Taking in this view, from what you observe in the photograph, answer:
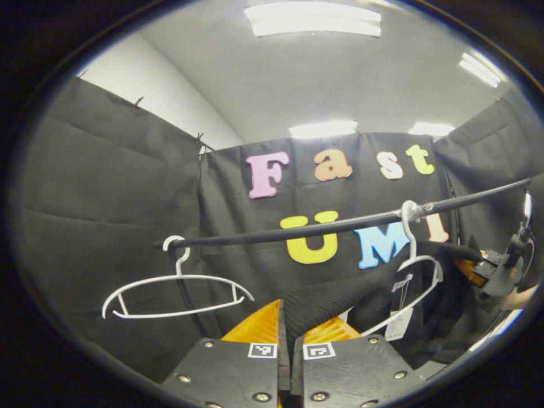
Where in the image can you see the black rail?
[322,227]

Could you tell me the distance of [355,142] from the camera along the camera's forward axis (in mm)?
1098

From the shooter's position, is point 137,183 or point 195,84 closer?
point 137,183

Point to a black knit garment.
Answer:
(322, 301)

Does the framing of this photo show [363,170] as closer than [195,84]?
Yes

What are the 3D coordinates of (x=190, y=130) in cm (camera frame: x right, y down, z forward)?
(-71.3, -70.8, 132.2)

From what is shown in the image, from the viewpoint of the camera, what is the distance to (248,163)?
1223 mm

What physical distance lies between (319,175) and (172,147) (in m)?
0.964

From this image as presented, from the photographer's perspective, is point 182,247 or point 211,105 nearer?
point 182,247

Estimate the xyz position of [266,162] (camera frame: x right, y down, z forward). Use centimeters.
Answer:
(-4.4, -31.8, 120.3)

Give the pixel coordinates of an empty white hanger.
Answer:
(174, 284)

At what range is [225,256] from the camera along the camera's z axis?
1060 mm

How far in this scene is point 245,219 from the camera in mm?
1157

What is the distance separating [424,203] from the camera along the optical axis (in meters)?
0.914

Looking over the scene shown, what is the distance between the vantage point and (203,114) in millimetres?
1576

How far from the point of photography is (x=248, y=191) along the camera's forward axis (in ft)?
3.897

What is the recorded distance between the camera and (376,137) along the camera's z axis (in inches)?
42.72

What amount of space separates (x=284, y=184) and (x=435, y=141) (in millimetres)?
1368

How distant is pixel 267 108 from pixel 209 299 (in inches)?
93.77

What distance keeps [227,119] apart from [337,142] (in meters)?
1.723
